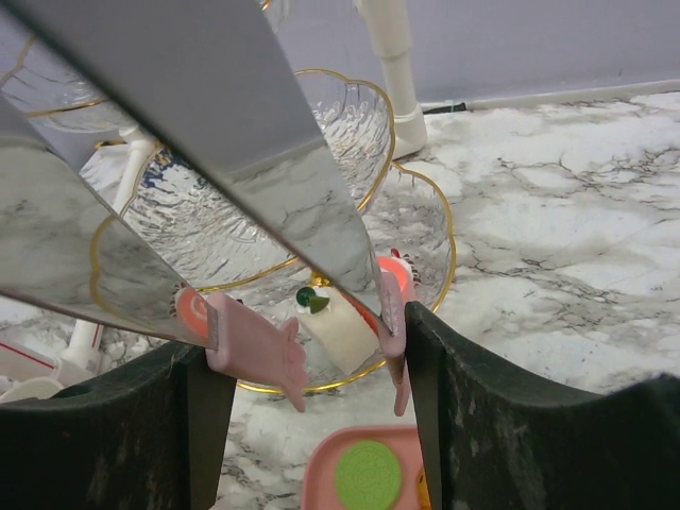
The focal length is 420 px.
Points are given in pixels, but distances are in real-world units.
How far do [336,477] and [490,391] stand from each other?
0.24m

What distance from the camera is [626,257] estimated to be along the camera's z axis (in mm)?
304

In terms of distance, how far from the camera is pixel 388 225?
39.4cm

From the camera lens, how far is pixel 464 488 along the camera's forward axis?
0.07 metres

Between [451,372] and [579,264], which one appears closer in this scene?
[451,372]

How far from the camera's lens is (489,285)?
0.33 m

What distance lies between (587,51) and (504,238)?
0.732 ft

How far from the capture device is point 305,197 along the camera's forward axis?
83 mm

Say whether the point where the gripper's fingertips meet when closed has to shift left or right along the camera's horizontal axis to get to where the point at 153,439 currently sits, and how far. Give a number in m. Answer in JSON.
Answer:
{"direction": "left", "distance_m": 0.027}

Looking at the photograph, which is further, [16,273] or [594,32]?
[594,32]

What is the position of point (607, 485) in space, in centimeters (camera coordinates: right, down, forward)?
(2.5, 2.2, 3.9)

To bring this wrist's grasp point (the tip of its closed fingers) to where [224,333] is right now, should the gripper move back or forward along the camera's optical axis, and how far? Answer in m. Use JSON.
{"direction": "back", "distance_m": 0.044}

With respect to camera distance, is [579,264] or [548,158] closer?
[579,264]

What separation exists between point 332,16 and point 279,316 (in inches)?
12.96

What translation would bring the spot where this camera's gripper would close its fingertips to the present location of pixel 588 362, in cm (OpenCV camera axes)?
(16.7, 4.9, 12.2)

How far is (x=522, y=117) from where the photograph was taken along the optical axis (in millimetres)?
425

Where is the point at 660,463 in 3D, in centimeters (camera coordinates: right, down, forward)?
(2.5, 1.6, 3.3)

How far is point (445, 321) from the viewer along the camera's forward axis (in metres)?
0.32

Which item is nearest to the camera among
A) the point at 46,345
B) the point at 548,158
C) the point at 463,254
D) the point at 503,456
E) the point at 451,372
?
the point at 503,456

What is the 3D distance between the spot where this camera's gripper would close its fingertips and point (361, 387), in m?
0.18

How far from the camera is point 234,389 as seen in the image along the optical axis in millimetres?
121

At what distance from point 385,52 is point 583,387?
297 mm

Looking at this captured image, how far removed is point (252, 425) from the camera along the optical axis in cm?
32.0

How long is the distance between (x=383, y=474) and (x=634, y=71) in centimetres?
43.7

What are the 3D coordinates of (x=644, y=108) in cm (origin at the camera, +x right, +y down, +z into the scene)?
(27.9, -13.8, 38.1)

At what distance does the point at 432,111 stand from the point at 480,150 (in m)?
0.09

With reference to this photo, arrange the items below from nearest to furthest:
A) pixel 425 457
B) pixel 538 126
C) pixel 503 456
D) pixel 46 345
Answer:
pixel 503 456 < pixel 425 457 < pixel 538 126 < pixel 46 345
